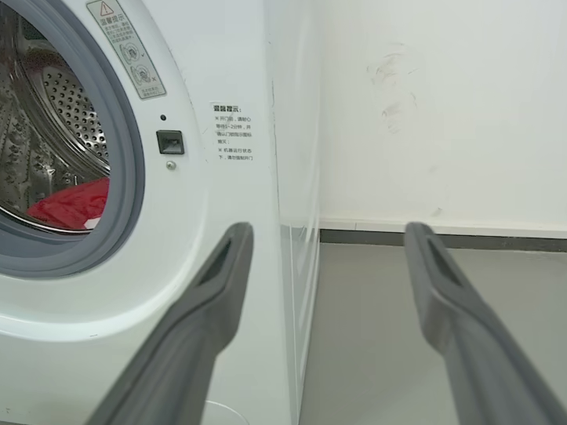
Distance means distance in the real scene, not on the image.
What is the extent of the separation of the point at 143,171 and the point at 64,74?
1.763ft

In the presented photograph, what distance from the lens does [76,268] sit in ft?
1.51

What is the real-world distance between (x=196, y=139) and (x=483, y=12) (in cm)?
72.6

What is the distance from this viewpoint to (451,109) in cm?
85.9

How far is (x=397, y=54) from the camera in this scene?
2.725 feet

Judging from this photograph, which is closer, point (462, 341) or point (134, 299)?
point (462, 341)

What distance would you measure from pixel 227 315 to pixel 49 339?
1.682ft

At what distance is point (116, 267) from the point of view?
17.79 inches

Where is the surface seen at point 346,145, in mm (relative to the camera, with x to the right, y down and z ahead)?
(154, -165, 945)

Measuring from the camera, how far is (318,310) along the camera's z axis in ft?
2.78

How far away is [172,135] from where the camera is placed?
360mm

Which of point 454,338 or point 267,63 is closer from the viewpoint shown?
point 454,338

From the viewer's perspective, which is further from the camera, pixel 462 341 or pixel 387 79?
pixel 387 79

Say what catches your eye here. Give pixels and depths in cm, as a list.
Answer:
- clothes [66,210]: 62.4 cm

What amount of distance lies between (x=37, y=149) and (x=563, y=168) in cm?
114.4

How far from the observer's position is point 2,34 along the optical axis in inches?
27.62

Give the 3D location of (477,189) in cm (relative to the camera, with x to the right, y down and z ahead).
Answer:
(48.4, -5.9, 93.0)

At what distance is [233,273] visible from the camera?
9.4cm
